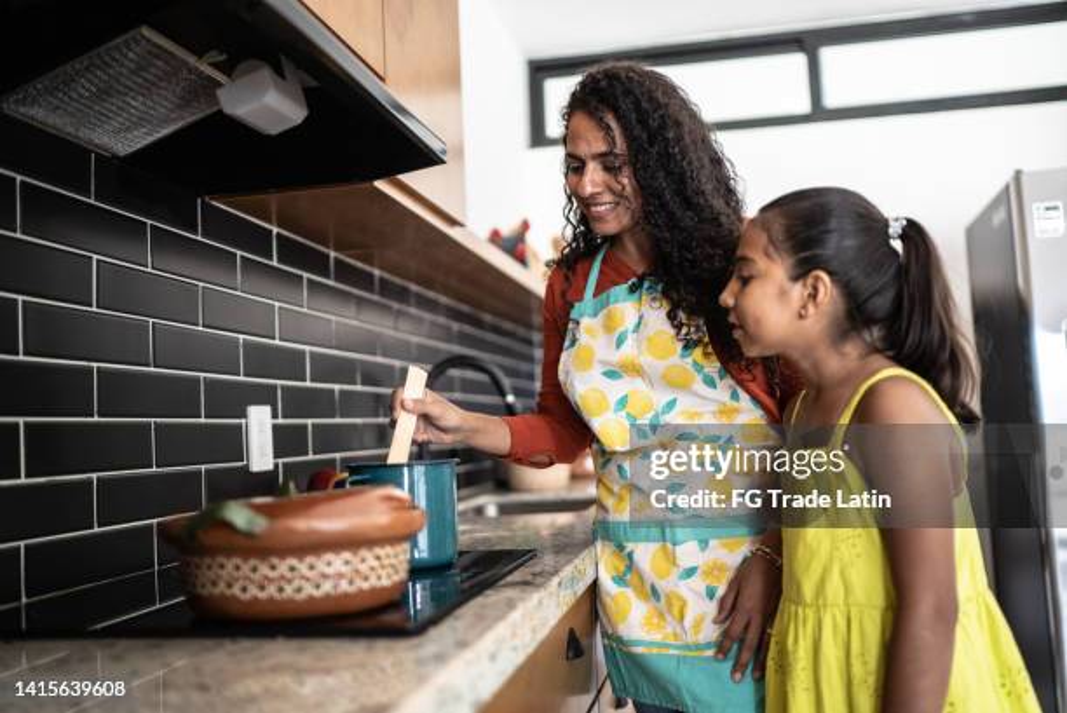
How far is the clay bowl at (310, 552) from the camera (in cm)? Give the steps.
Opposite edges: (168, 541), (425, 514)
True span: about 20.8 cm
Span in the image = sqrt((425 - 168)^2 + (541 - 514)^2) = 258 px
Focal length: about 900 px
Depth = focal length * true span / span in the image = 900 * 20.8 / 258 = 72.6 cm
